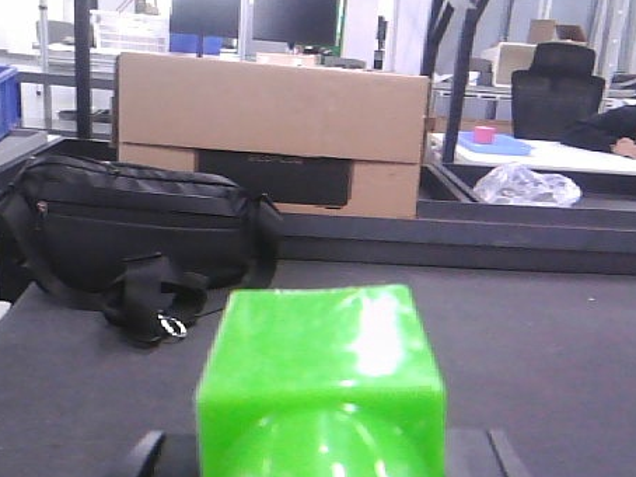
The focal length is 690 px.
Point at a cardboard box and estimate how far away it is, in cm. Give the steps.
Position in the image: (327, 140)
Edge pixels: (118, 123), (421, 149)
Size in the image = sqrt((421 - 118)^2 + (149 - 123)^2) = 304 px
Actual size ≈ 43.4 cm
Distance from the camera = focal length * actual size / size in the image = 690 * 43.4 / 304 = 98.5 cm
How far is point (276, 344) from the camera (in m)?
0.095
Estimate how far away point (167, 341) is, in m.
0.763
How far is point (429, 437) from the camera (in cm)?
8.4
